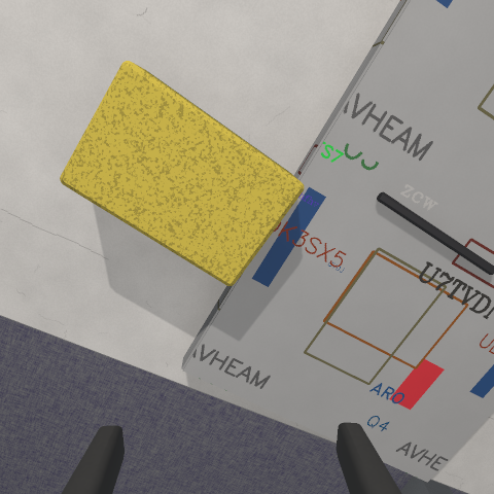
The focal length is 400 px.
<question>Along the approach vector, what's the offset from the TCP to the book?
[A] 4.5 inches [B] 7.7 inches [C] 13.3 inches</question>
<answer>[A]</answer>
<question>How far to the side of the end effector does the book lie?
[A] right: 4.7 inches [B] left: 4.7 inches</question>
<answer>[A]</answer>
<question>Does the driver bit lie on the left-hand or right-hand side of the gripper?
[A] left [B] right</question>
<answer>[B]</answer>
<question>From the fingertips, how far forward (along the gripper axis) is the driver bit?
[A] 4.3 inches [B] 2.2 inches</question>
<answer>[A]</answer>
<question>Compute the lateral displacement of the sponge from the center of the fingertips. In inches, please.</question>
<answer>left: 0.8 inches</answer>
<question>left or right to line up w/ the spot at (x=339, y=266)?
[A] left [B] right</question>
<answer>[B]</answer>
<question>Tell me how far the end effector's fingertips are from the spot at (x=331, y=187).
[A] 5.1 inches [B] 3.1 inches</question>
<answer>[A]</answer>
